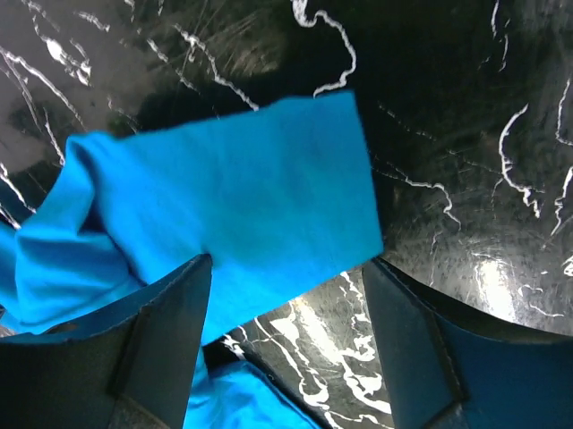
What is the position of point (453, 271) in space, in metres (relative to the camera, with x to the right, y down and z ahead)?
(0.067, 0.022, 0.142)

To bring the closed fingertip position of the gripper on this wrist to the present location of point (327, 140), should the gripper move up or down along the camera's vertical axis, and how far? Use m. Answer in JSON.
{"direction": "up", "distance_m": 0.045}

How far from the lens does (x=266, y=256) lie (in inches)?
5.63

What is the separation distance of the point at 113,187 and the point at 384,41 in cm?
11.0

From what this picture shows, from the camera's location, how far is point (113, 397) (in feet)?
0.226

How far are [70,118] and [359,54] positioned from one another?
124 millimetres

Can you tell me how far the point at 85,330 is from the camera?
7.4 centimetres

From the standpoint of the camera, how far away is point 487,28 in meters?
0.092

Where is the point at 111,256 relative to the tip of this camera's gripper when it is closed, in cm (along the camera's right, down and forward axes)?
(-7.5, -0.3, 0.1)

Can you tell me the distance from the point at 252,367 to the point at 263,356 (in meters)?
0.016

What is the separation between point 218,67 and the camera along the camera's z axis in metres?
0.118

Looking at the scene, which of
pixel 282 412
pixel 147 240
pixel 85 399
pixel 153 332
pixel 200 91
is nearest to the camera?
pixel 85 399

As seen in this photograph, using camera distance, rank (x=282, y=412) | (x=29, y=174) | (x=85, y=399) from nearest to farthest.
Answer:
1. (x=85, y=399)
2. (x=29, y=174)
3. (x=282, y=412)

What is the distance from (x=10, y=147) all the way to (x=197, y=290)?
0.417 feet

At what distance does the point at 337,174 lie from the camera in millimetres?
122

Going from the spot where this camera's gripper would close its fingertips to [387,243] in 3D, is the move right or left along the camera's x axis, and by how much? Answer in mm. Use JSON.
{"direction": "right", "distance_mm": 41}

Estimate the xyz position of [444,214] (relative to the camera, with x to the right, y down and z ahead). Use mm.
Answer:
(57, -2, 128)

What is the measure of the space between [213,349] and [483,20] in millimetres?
222

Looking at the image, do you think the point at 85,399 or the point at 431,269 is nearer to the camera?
the point at 85,399

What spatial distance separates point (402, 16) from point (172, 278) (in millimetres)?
106

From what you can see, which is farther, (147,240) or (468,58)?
(147,240)

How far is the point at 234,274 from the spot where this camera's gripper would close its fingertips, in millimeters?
23

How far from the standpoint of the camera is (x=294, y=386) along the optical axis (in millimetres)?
233

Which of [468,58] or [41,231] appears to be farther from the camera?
[41,231]

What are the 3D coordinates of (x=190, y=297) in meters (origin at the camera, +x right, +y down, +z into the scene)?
(-0.034, 0.027, 0.120)

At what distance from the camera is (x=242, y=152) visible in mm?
123

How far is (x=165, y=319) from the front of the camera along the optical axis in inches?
3.80
